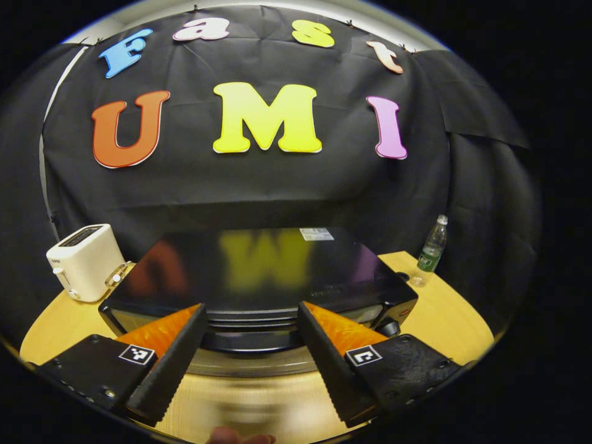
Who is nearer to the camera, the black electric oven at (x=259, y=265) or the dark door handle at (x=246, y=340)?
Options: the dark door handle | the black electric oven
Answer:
the dark door handle
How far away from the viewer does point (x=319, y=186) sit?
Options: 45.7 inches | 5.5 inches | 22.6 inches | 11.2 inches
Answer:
22.6 inches
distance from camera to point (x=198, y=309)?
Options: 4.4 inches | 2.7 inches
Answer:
4.4 inches
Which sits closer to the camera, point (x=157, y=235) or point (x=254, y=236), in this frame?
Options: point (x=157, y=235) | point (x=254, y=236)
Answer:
point (x=254, y=236)
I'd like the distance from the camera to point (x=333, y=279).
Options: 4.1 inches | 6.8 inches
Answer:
6.8 inches
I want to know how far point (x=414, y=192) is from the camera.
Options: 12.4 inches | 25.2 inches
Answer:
25.2 inches
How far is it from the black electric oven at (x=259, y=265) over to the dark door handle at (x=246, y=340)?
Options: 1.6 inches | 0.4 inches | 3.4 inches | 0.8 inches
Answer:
3.4 inches
